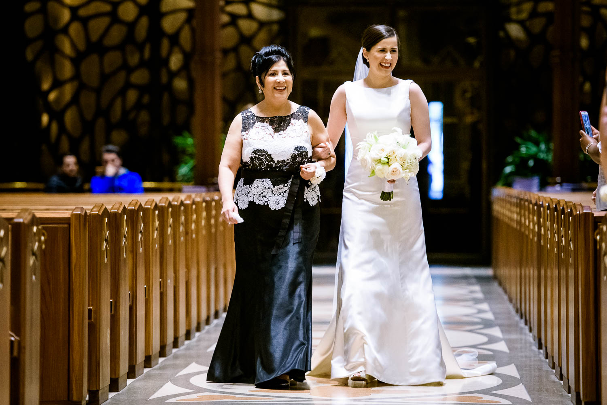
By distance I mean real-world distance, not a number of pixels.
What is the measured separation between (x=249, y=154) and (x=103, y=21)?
14426 mm

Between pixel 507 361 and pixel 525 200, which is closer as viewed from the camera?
pixel 507 361

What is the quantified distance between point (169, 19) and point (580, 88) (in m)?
5.94

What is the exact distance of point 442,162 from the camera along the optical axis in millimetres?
21294

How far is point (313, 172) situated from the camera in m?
7.36

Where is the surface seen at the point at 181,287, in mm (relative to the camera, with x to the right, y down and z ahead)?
(-844, 583, 10273)

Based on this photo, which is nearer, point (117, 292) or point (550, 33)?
point (117, 292)

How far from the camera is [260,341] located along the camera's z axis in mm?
7472

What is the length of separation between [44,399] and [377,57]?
2400mm

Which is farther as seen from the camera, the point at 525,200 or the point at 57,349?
the point at 525,200

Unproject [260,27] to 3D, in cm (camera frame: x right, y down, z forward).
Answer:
(-61, -252, 2145)

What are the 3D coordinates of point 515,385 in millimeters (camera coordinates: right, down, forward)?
(1107, 956, 7788)

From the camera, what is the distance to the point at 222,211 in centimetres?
701

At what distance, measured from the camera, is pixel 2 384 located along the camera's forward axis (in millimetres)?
5065

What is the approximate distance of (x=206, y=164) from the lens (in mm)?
16797

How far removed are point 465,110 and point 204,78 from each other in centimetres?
563

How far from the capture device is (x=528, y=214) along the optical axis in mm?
11696

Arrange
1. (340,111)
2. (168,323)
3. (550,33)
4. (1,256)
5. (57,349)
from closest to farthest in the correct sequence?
(1,256), (57,349), (340,111), (168,323), (550,33)

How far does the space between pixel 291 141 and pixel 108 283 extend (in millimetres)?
1163

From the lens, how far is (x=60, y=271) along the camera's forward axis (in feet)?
22.0

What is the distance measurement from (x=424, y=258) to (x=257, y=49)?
1377 centimetres

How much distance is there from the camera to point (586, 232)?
22.2 ft

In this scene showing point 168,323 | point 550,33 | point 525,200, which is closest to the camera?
point 168,323
